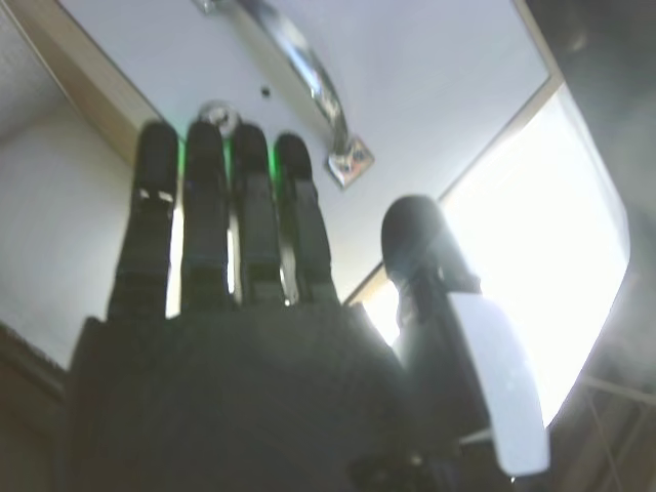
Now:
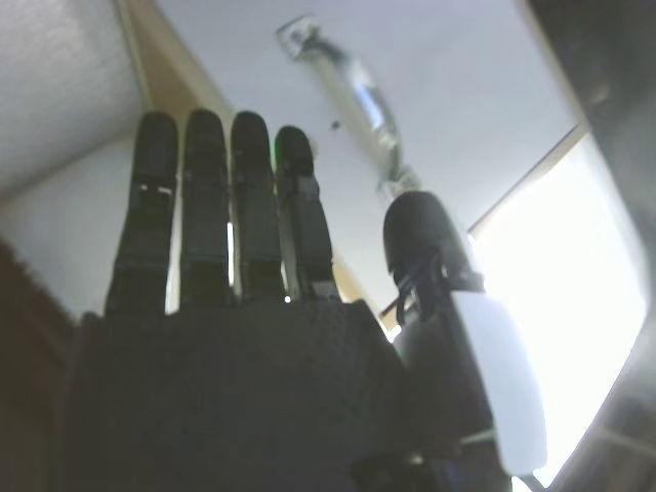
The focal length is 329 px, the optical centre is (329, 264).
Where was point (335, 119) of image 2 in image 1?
[263, 83]
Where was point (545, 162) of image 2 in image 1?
[518, 118]
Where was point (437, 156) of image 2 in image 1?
[393, 120]
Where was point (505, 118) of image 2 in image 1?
[470, 70]
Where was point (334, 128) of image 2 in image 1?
[266, 96]
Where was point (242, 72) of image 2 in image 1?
[142, 35]
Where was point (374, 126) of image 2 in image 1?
[313, 92]
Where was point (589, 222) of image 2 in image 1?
[568, 179]
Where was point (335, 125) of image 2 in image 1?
[265, 92]
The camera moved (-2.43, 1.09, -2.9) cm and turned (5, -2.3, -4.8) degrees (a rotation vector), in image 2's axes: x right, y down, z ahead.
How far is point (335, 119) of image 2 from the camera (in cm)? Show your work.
In image 1: (263, 83)
Lens distortion: small
With the camera's turn undone = (263, 83) rotated by (-5, 2.3, 4.8) degrees = (293, 116)
Parallax in x = 293 − 335 = -42 px
Pixels from centre = 293 − 329 = -36 px
Depth = (focal length × move right − pixels from centre × move ahead) / parallax = (329 × (-2.43) − (-36) × (-2.9)) / (-42) = (-799.47 − 104.4) / (-42) = -903.87 / (-42) = 21.5 cm
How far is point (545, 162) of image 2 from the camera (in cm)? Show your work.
In image 1: (518, 118)
Lens distortion: too large to triangulate
Estimated depth ≈ 27.7 cm
